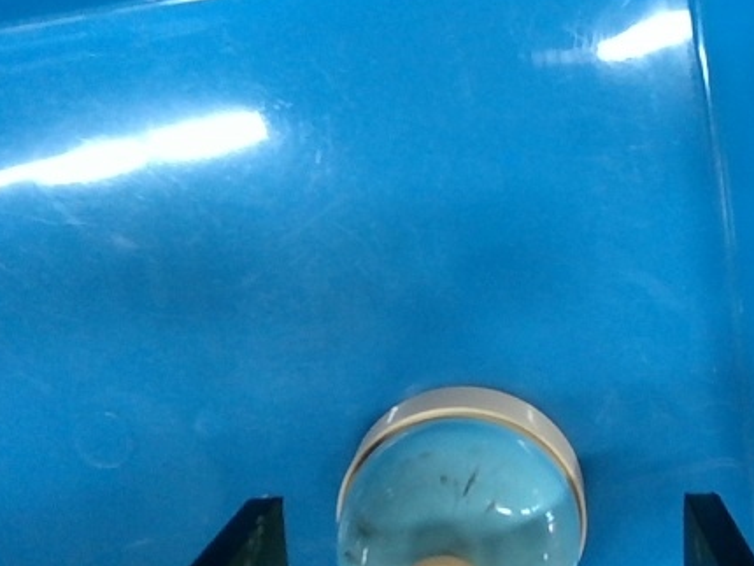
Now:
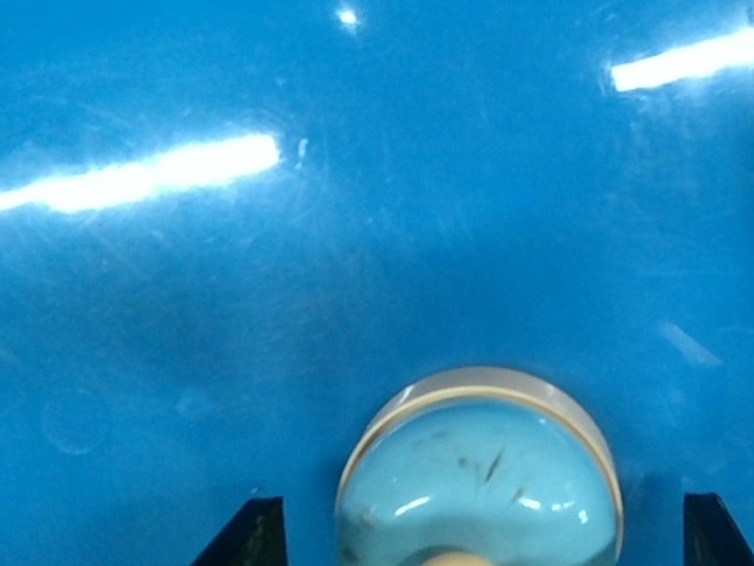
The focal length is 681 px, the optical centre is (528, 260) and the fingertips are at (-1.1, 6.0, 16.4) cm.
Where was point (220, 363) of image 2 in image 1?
[229, 388]
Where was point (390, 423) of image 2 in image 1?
[382, 440]
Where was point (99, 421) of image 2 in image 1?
[123, 439]
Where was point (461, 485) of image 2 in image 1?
[443, 498]
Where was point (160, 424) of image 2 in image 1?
[178, 441]
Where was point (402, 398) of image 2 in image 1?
[392, 417]
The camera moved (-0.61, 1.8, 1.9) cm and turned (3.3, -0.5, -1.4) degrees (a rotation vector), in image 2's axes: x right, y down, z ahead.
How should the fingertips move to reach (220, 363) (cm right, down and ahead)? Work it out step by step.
In image 1: (229, 388)
Lens distortion: small
With the camera's turn undone = (229, 388) rotated by (-3.3, 0.5, 1.4) degrees = (229, 421)
Shift in y = 421 - 363 = 58 px
Pixels from centre = 421 - 260 = 161 px
Depth = (focal length · move down - pixels from centre · move ahead) / shift = (681 · 1.8 - 161 · 1.9) / 58 = (1225.8 - 305.9) / 58 = 919.9 / 58 = 15.9 cm
Right of the camera = (x - centre x) · depth / focal length = (220 - 528) · 15.9 / 681 = -7.2 cm
Down from the camera = (y - centre y) · depth / focal length = (363 - 260) · 15.9 / 681 = 2.4 cm
Offset = (right, down, depth) - fingertips = (-7.2, 2.4, 15.9) - (-1.1, 6.0, 16.4) = (-6.1, -3.6, -0.5) cm
Is that point where the fingertips would close? no
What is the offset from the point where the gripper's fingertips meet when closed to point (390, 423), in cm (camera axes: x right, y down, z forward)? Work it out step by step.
In image 1: (382, 440)
Lens distortion: small
With the camera's turn undone = (382, 440) rotated by (-3.3, 0.5, 1.4) degrees = (381, 479)
Shift in y = 479 - 423 = 56 px
Pixels from centre = 479 - 260 = 219 px
Depth = (focal length · move down - pixels from centre · move ahead) / shift = (681 · 1.8 - 219 · 1.9) / 56 = (1225.8 - 416.1) / 56 = 809.7 / 56 = 14.5 cm
Right of the camera = (x - centre x) · depth / focal length = (390 - 528) · 14.5 / 681 = -2.9 cm
Down from the camera = (y - centre y) · depth / focal length = (423 - 260) · 14.5 / 681 = 3.5 cm
Offset = (right, down, depth) - fingertips = (-2.9, 3.5, 14.5) - (-1.1, 6.0, 16.4) = (-1.8, -2.5, -1.9) cm
Is that point where the fingertips would close? no
